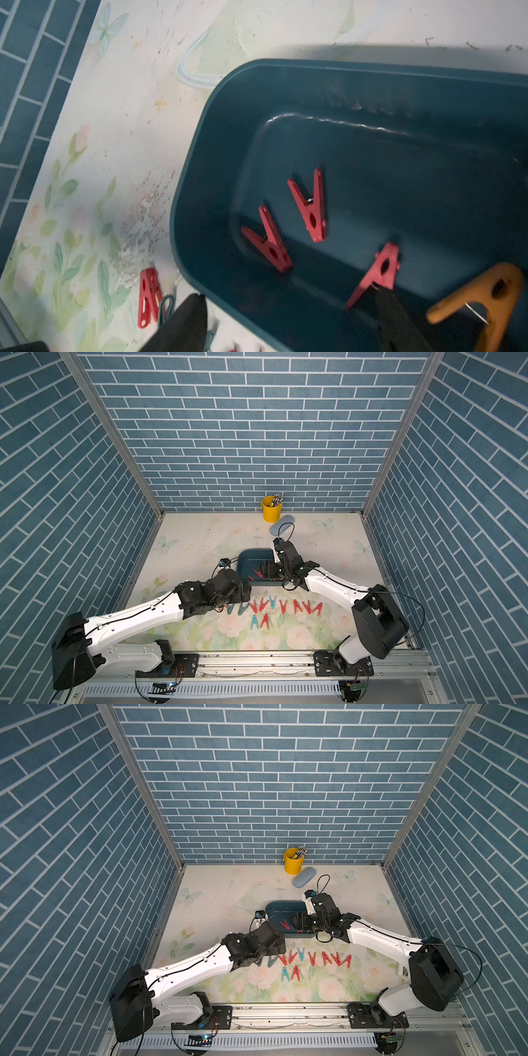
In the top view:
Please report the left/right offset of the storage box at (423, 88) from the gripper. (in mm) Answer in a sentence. With respect to the gripper tips, the lateral displacement of the storage box at (423, 88) is 83 millimetres to the right.
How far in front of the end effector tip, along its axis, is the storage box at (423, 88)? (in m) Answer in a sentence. Looking down the gripper's axis, the fingertips are behind the storage box at (423, 88) by 0.089 metres.
